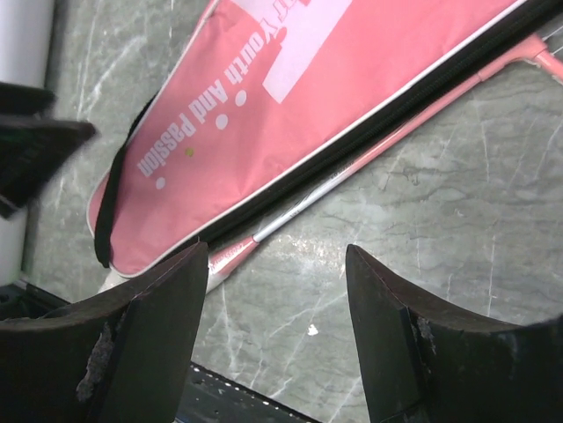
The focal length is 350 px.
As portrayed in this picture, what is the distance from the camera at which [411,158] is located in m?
0.223

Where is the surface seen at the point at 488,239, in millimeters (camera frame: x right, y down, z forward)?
(120, 17, 205)

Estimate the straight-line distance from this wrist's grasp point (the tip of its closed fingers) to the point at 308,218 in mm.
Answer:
116

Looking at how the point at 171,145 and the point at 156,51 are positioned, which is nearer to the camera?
the point at 171,145

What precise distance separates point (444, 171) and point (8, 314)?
54.7 centimetres

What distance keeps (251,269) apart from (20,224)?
1.300ft

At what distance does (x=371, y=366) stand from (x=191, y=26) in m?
0.314

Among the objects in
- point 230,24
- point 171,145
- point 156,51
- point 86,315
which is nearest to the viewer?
point 86,315

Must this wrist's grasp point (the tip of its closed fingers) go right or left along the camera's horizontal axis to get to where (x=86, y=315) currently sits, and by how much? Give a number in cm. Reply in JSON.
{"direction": "left", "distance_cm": 3.8}

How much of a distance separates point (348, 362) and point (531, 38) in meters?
0.231

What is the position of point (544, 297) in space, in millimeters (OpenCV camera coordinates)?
(145, 49, 193)

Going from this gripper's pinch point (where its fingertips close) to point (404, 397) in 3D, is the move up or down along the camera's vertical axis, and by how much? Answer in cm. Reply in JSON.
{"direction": "down", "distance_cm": 2.1}

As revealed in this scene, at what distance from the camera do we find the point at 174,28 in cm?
31.6

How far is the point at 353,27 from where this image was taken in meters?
0.199

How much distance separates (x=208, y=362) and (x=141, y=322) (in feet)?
0.895

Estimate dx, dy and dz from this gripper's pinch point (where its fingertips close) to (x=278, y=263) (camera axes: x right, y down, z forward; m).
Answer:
(-0.003, 0.025, 0.130)

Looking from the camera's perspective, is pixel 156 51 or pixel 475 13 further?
pixel 156 51

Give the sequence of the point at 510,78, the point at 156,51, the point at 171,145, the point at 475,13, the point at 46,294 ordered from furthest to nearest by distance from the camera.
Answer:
the point at 46,294 > the point at 156,51 > the point at 171,145 > the point at 510,78 > the point at 475,13

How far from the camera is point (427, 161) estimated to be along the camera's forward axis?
0.219 metres

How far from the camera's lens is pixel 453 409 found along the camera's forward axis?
0.190 ft

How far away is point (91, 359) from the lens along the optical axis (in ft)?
0.205

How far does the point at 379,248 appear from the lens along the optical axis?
0.238 metres

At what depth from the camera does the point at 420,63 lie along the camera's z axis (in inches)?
7.35

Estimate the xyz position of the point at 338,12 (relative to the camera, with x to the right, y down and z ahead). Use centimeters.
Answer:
(2.9, -11.6, 20.2)

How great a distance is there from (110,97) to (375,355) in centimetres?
38.3

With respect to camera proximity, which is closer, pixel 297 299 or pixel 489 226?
pixel 489 226

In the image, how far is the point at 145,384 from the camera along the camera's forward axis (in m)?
0.086
